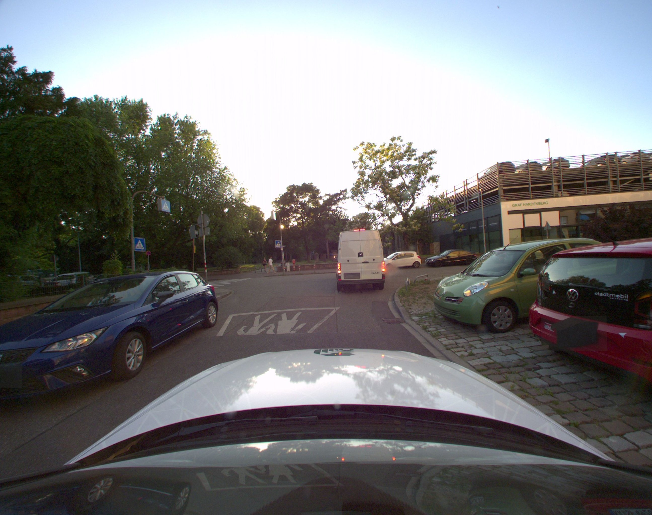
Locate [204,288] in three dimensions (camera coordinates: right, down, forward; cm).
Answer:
(-299, 76, 578)

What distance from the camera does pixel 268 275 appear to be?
925 inches

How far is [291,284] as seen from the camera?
1397 centimetres

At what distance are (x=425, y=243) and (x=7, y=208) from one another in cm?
3852

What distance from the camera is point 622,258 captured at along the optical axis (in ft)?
7.86

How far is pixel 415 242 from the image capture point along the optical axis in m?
38.1

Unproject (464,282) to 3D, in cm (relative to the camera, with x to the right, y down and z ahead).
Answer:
(272, 52, 496)

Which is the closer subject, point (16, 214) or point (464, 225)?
point (16, 214)

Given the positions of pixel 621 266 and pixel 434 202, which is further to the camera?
pixel 434 202

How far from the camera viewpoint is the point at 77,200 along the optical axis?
21.5 ft

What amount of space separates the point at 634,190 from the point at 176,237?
5003 centimetres

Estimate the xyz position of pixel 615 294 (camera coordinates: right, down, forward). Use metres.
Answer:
(2.76, 0.37, 2.36)

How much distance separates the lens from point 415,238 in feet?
114

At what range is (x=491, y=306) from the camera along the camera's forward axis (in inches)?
173

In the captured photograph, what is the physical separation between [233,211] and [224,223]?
231 cm

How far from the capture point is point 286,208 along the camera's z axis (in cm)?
4145

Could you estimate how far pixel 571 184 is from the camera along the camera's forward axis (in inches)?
1127

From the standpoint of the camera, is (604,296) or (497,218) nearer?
(604,296)

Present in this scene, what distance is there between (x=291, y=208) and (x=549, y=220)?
33668 mm

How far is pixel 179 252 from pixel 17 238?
20.7 m

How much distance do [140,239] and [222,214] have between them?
1560 centimetres

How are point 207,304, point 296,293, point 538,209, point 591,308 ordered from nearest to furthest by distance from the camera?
point 591,308 < point 207,304 < point 296,293 < point 538,209

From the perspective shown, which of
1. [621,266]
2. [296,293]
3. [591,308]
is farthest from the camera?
[296,293]
